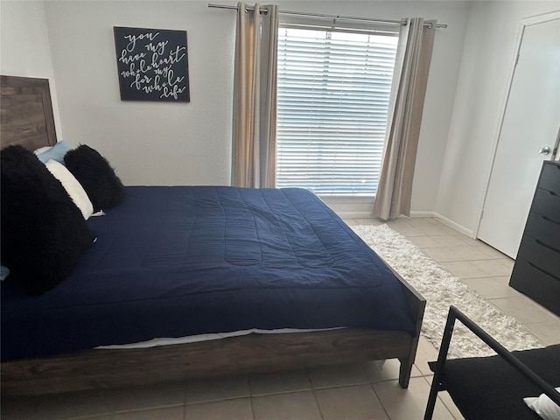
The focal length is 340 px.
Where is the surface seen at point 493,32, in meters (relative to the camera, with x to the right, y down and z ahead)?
(2.17, -1.79, 3.42)

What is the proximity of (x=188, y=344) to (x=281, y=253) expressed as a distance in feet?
2.04

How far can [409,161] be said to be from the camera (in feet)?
12.8

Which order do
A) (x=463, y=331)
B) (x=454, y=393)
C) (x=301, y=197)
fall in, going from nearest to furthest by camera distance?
(x=454, y=393), (x=463, y=331), (x=301, y=197)

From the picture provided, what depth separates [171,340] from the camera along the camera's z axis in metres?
1.42

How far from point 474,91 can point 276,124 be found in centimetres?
218

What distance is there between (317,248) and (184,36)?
251 cm

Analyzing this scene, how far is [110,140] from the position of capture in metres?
3.33

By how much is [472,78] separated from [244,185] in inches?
108

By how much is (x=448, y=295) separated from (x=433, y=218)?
1.99 metres

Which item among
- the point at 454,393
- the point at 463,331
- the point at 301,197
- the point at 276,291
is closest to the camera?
the point at 454,393

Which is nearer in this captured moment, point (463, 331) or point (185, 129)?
point (463, 331)

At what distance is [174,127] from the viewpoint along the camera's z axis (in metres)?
3.41

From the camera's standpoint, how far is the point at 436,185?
4.23m

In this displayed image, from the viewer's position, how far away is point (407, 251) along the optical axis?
3223mm

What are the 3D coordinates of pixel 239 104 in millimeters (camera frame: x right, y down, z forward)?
(-399, -1034, 3314)

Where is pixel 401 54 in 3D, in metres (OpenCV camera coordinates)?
(1.27, -1.62, 3.53)

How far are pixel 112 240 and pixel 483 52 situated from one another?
12.9ft

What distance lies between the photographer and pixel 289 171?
3.85 meters

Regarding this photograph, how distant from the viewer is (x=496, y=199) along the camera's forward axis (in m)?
3.40

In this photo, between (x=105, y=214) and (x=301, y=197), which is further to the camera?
(x=301, y=197)

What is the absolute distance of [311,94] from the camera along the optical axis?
363 cm

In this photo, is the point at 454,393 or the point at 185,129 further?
the point at 185,129
